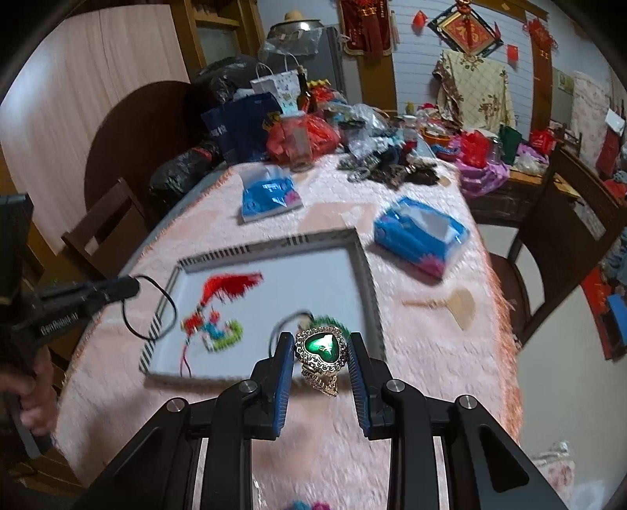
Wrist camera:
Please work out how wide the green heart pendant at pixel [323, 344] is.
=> 1.9cm.
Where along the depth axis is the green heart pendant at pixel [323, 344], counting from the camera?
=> 12.7cm.
